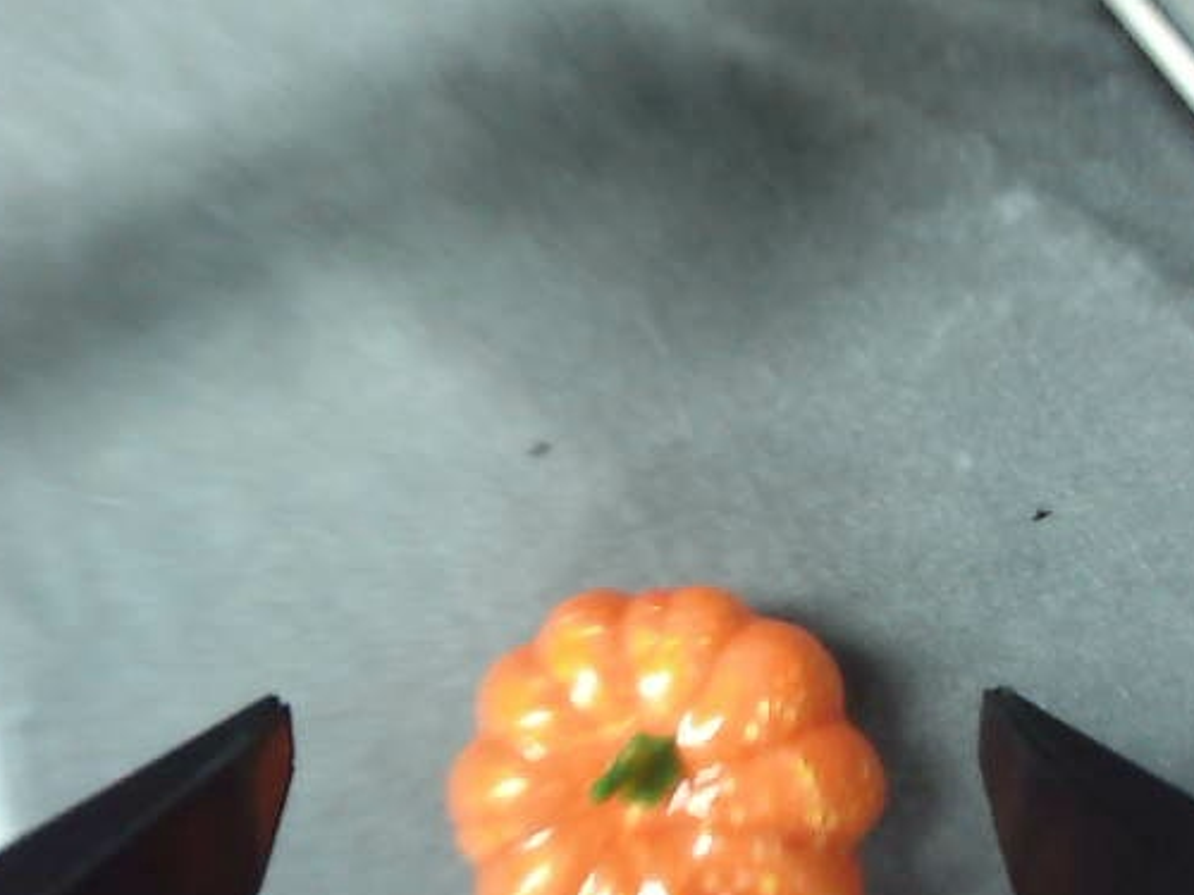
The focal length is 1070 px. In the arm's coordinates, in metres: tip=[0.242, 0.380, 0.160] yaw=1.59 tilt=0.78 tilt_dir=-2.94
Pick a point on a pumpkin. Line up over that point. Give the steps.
Pumpkin: pixel (669, 834)
Where the gripper would land: (711, 798)
Gap right in the image ≈ -0.007 m
Gap up in the image ≈ -0.006 m
Image right, in the arm's axes = (cos(yaw), sin(yaw)) = (cos(1.59), sin(1.59)) = (-0.019, 1.000)
Image up, in the arm's axes = (-sin(yaw), cos(yaw)) = (-1.000, -0.019)
Move = gap right × image right + gap up × image up = -0.007 × (-0.019, 1.000) + (-0.006) × (-1.000, -0.019) = (0.006, -0.007) m
Target = tip + move = (0.242, 0.380) + (0.006, -0.007) = (0.248, 0.373) m
Length of the move = √(0.006² + (-0.007)²) = 0.009 m
Lined up before the move (within 0.02 m)? 0.009 < 0.02, so yes
